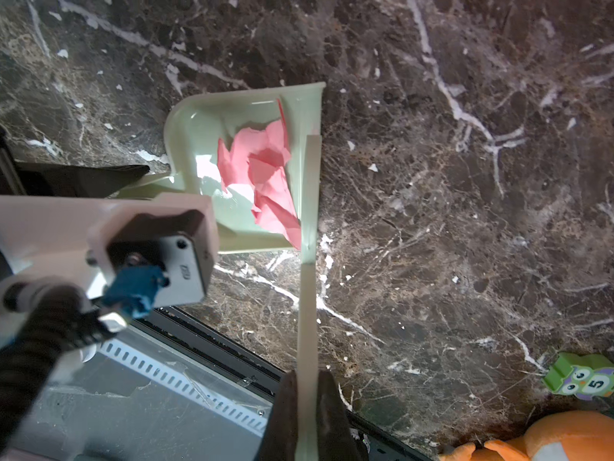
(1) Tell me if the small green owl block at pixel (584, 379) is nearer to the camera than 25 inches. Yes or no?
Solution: yes
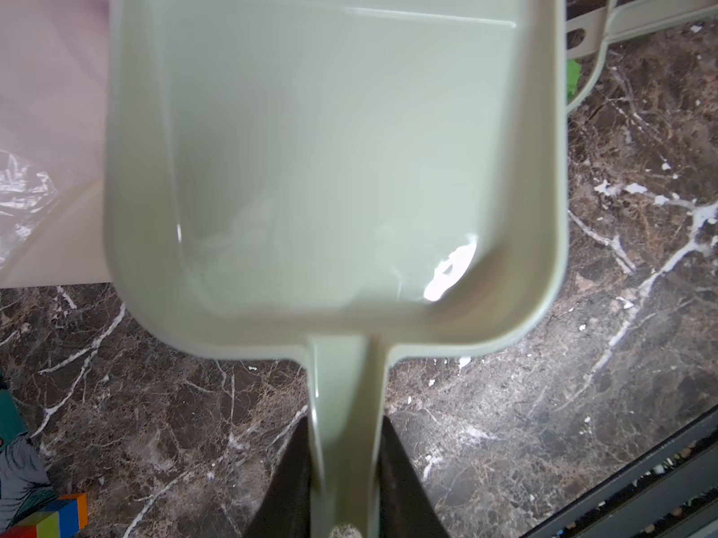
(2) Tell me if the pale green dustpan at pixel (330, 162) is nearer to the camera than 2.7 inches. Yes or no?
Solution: no
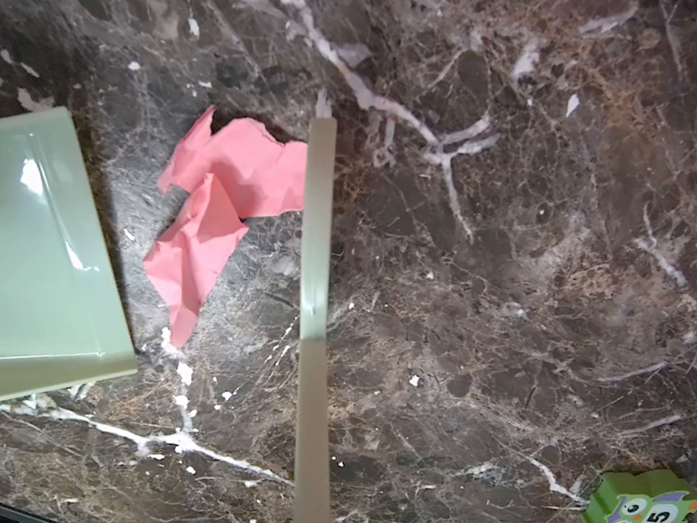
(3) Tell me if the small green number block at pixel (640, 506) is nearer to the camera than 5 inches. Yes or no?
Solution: no
